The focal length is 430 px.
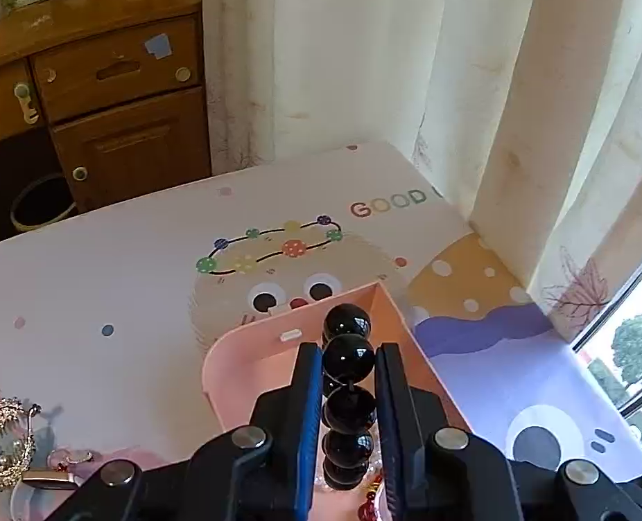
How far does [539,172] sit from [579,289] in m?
0.095

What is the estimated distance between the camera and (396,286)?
0.346m

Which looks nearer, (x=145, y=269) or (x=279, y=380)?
(x=279, y=380)

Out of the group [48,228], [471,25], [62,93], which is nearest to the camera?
[471,25]

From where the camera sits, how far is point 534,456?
25.0cm

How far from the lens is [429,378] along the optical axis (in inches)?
9.80

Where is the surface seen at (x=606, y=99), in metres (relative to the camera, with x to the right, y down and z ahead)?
(0.181, -0.103, 0.214)

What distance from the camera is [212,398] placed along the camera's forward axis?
8.99 inches

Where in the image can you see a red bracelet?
(367, 513)

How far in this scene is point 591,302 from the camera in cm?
27.7

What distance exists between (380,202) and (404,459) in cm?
35.5

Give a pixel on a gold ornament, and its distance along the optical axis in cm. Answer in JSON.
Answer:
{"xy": [4, 445], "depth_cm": 22.7}

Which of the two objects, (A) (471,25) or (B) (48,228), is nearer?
(A) (471,25)

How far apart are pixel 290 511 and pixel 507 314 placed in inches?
12.22

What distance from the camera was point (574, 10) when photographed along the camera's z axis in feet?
0.633

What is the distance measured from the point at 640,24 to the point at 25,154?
967 mm

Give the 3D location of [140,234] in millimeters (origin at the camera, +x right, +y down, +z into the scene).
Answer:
(-167, -23, 370)

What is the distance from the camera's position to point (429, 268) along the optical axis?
36.0 centimetres

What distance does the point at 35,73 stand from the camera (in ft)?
1.996
